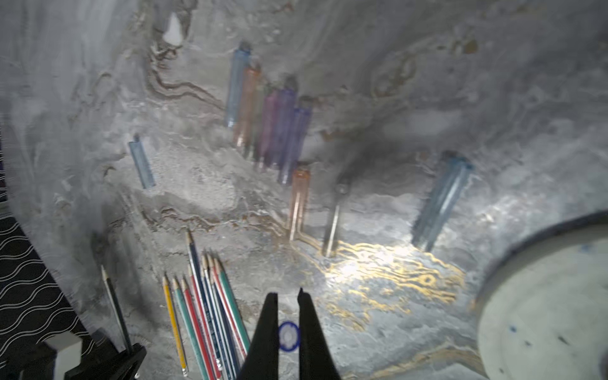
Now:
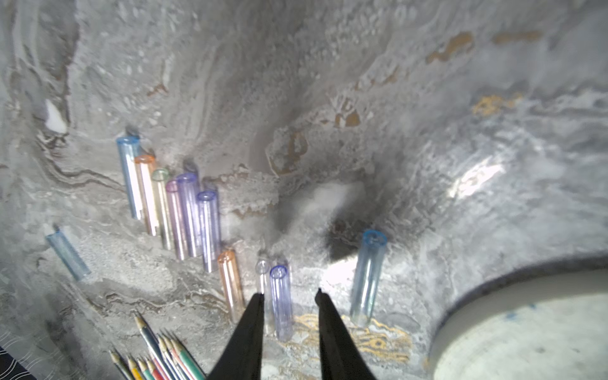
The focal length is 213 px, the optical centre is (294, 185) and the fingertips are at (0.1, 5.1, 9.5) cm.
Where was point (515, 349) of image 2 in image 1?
[582, 283]
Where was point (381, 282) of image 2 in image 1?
[450, 215]
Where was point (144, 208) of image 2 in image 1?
[236, 119]
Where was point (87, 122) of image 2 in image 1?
[204, 36]
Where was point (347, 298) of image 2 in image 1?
[409, 229]
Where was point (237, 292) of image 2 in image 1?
[300, 214]
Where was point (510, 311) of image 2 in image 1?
[588, 242]
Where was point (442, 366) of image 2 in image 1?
[496, 299]
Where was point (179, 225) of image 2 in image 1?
[265, 139]
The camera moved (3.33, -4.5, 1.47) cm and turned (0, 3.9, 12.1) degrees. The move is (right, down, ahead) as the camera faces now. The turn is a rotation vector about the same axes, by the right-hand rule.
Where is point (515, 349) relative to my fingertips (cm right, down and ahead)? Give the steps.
Same point in image 1: (582, 283)
Lens distortion: small
Without the rotation = (582, 283) rotated by (0, -3.9, -12.1) degrees = (557, 219)
Disparity in y = 219 − 349 = -130 px
Pixels from centre = 219 − 185 = 34 px
Depth = (focal length × move down − pixels from centre × move ahead) ÷ disparity = (213 × (-4.5) − 34 × 1.47) ÷ (-130) = (-958.5 − 49.98) ÷ (-130) = -1008.48 ÷ (-130) = 7.8 cm
Right of the camera ≈ 8.1 cm
Down from the camera ≈ 5.6 cm
From the fingertips = (right, down, depth) − fingertips = (8.1, 5.6, 7.8) − (0.1, 5.1, 9.5) = (8.0, 0.5, -1.7) cm
Would the fingertips close on that exact spot? no
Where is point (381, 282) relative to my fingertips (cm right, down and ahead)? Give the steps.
Same point in image 1: (450, 215)
Lens distortion: small
Without the rotation = (450, 215) rotated by (0, -3.9, -12.1) degrees = (431, 183)
Disparity in y = 183 − 282 = -99 px
Pixels from centre = 183 − 185 = -2 px
Depth = (focal length × move down − pixels from centre × move ahead) ÷ disparity = (213 × (-4.5) − (-2) × 1.47) ÷ (-99) = (-958.5 − (-2.94)) ÷ (-99) = -955.56 ÷ (-99) = 9.7 cm
Right of the camera ≈ 3.9 cm
Down from the camera ≈ 4.1 cm
From the fingertips = (right, down, depth) − fingertips = (3.9, 4.1, 9.7) − (0.1, 5.1, 9.5) = (3.8, -1.0, 0.2) cm
Would the fingertips close on that exact spot? maybe
